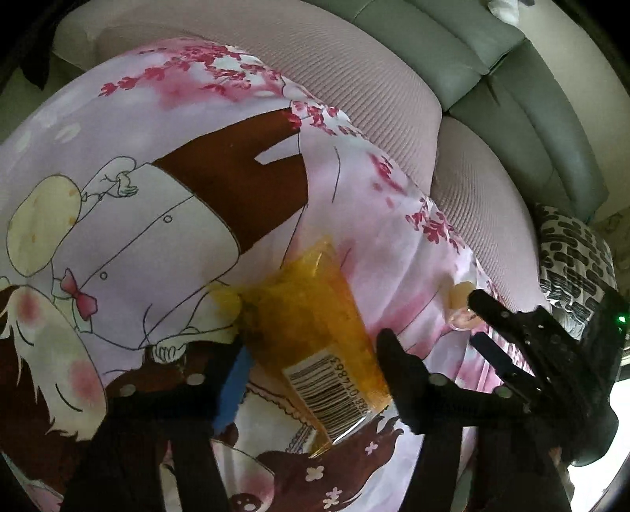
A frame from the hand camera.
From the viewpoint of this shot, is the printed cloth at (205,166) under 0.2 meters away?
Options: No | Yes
Yes
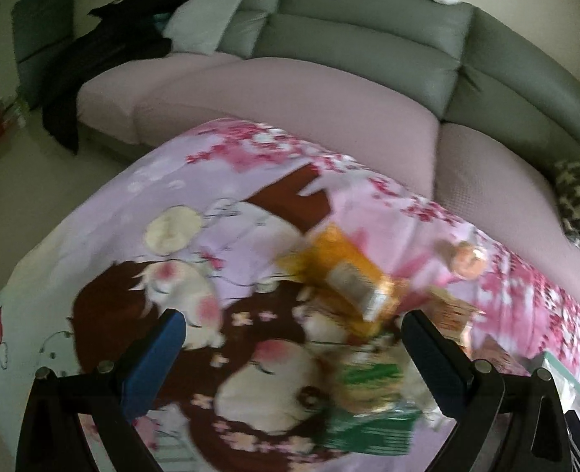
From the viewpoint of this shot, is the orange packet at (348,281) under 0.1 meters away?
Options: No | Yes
No
